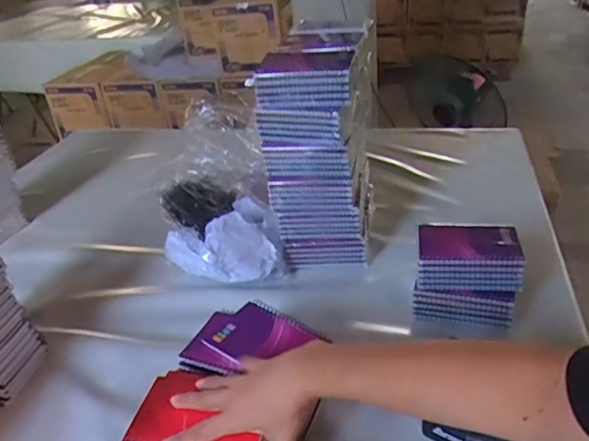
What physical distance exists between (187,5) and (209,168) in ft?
4.772

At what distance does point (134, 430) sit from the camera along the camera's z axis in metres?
0.492

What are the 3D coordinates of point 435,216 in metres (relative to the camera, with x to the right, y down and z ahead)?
(0.263, -0.008, 0.964)

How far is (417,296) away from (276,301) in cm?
22.2

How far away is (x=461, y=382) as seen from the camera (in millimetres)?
380

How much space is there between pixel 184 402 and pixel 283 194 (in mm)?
370

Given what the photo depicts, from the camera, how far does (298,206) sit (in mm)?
798

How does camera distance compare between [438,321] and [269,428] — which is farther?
[438,321]

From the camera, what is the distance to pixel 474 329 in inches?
27.43

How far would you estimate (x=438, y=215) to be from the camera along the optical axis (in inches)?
38.04

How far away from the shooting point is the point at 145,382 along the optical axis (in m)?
0.669

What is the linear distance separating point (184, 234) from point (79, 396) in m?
0.270

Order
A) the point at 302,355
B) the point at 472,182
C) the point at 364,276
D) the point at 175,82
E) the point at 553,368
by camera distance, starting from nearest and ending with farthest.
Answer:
the point at 553,368, the point at 302,355, the point at 364,276, the point at 472,182, the point at 175,82

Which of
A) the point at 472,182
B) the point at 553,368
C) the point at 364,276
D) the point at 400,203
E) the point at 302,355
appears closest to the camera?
the point at 553,368

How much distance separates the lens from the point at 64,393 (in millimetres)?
668

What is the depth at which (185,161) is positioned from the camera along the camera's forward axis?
920mm

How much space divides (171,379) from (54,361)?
26.6 cm

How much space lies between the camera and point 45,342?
73.2 cm

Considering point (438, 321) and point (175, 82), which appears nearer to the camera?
point (438, 321)

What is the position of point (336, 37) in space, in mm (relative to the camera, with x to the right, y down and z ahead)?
(64, -277, 782)

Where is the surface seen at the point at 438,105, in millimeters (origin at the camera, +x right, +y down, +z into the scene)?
(509, -403, 1822)

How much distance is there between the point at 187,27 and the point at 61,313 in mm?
1655

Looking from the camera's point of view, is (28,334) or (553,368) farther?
(28,334)
